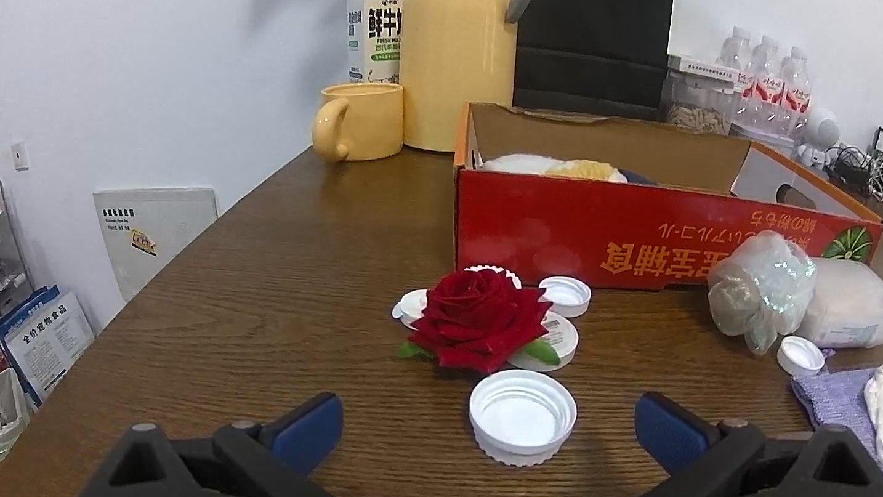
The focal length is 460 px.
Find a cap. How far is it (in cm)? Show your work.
Position in the image: (522, 417)
Edges: (468, 418), (576, 418)
Apparent size = 576 - 468 = 108 px
Physical size ≈ 4.2 cm
Distance from the camera = focal length × physical size / apparent size = 460 × 4.2 / 108 = 17.9 cm
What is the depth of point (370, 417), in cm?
18.4
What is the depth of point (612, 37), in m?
0.567
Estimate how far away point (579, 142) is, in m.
0.452
